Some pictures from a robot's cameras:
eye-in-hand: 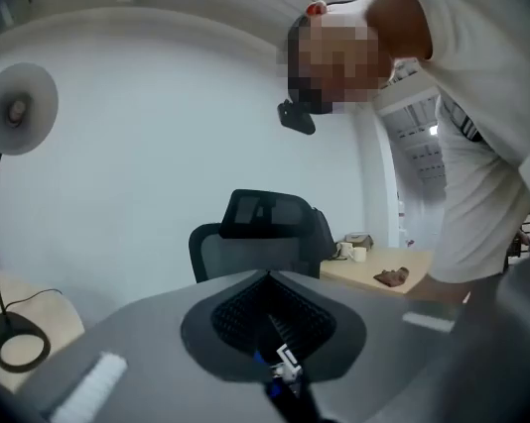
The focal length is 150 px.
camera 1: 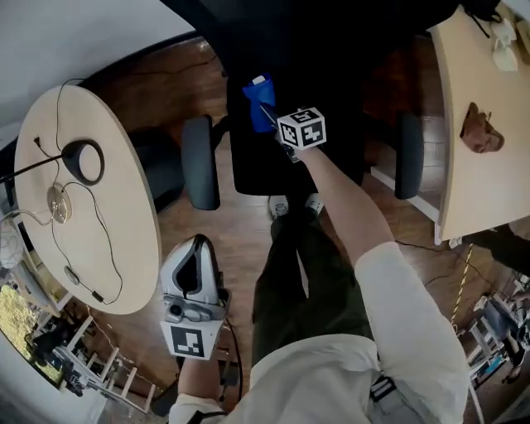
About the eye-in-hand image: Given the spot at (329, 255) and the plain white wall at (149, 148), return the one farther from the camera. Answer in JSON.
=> {"value": "spot at (329, 255)"}
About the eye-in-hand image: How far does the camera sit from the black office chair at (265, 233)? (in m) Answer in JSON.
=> {"value_m": 0.549}
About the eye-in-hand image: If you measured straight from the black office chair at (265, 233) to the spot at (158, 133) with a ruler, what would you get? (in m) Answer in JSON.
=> {"value_m": 0.784}
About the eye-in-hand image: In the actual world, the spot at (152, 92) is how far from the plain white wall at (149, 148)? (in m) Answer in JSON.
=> {"value_m": 0.400}
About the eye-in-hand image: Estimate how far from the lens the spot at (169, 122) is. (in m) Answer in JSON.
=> {"value_m": 0.690}
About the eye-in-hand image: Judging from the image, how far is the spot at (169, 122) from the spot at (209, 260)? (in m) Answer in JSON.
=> {"value_m": 0.793}
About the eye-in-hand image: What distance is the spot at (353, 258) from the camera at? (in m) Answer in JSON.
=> {"value_m": 0.894}
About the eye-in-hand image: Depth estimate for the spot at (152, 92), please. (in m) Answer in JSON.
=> {"value_m": 0.627}
